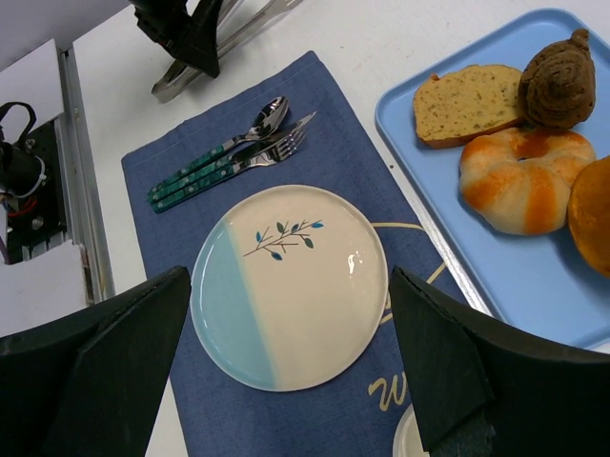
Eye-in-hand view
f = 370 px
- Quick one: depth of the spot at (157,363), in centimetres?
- 11.2 centimetres or so.
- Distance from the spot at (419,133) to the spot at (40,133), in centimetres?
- They're about 58.1 centimetres apart.
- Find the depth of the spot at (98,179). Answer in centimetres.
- It's 52.3 centimetres away.
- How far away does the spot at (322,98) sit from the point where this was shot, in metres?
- The depth is 0.444 metres.
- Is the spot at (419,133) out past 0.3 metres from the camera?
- Yes.
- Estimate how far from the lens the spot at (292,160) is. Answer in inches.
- Roughly 17.0 inches.
